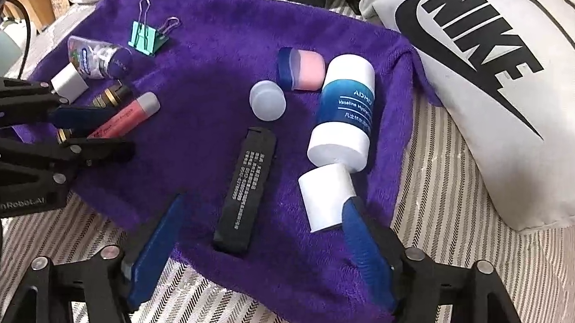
Would sliding the blue-and-white tube a little rightward in the image bring it nearer to the black bar? -> no
Treating the picture as a map oriented with north at the top, which is further south: the blue-and-white tube or the small white cylinder at (326, 195)? -> the small white cylinder
Measuring in pixels up from the bottom edge of the photo, is the blue-and-white tube at a lesser height than the black bar? -> no
